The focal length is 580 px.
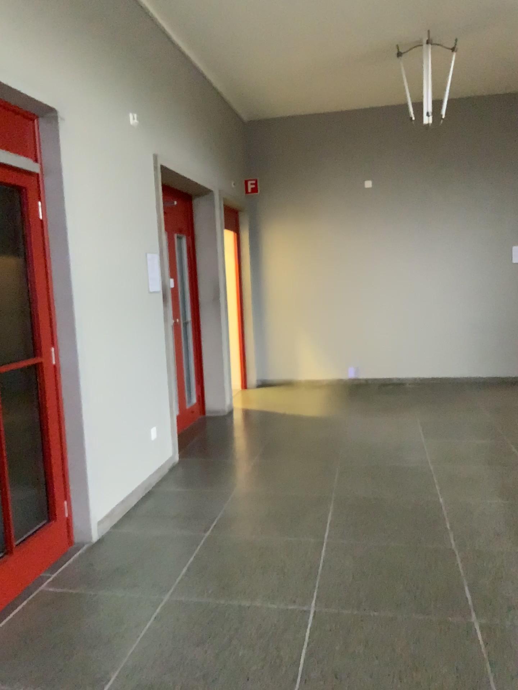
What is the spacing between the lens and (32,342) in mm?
3129

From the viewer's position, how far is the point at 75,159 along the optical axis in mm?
3271

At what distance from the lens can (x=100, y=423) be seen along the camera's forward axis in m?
3.52

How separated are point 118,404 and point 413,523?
1997 millimetres

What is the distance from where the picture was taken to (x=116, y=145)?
3834 mm

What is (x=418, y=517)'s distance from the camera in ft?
11.3

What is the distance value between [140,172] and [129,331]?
1199 mm

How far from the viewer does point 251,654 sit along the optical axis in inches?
89.1

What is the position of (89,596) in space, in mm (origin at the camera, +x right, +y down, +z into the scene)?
(-798, 1221, 2729)

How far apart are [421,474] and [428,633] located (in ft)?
6.20

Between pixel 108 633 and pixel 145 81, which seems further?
pixel 145 81

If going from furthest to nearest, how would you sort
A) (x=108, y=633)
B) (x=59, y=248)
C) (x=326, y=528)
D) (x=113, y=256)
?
(x=113, y=256) > (x=326, y=528) > (x=59, y=248) > (x=108, y=633)

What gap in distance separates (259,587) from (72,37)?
3126 mm

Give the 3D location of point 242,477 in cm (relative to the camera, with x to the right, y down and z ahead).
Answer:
(-11, 104, 428)

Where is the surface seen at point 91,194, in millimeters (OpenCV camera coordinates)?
(-998, -862, 3469)

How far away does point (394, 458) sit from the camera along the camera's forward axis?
454 centimetres

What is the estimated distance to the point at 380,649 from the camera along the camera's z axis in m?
2.26

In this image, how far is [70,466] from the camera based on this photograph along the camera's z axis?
3.23 metres

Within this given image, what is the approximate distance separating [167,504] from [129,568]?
0.86m

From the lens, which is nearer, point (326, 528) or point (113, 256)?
point (326, 528)

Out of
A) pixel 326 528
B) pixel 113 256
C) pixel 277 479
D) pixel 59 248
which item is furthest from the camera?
pixel 277 479

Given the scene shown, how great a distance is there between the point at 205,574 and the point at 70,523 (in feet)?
2.78
